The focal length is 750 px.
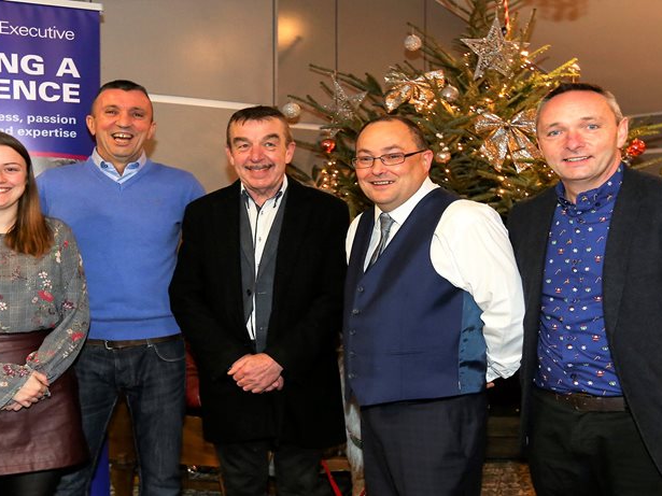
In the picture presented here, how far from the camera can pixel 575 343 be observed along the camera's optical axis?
6.67 ft

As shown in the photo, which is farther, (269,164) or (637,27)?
(637,27)

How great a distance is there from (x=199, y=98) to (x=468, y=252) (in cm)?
301

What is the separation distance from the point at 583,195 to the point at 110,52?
3156 mm

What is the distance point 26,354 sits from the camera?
7.29ft

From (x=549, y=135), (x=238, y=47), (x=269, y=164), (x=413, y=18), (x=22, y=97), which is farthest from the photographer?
(x=413, y=18)

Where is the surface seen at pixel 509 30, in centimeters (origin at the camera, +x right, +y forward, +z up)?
(98, 417, 120)

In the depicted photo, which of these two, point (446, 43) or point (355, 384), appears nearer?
point (355, 384)

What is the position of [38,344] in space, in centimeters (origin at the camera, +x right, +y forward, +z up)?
(-90, 226, -30)

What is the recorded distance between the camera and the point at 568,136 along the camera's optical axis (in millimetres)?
2058

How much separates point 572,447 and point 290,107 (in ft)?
9.89

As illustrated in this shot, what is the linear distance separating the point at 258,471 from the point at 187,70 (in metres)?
2.88

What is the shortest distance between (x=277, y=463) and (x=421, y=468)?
0.63m

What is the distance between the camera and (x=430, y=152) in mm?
2328

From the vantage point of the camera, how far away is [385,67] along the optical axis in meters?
5.88

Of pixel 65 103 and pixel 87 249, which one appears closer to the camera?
pixel 87 249

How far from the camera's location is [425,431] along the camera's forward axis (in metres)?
2.16

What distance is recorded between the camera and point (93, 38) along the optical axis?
3.41m

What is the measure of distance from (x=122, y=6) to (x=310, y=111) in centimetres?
154

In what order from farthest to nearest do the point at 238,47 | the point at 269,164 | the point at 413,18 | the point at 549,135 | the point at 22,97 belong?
the point at 413,18 > the point at 238,47 > the point at 22,97 > the point at 269,164 > the point at 549,135

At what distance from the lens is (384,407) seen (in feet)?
7.32

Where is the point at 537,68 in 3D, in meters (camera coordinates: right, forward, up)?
(1.23, 4.51, 1.07)

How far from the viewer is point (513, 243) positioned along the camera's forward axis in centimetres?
229
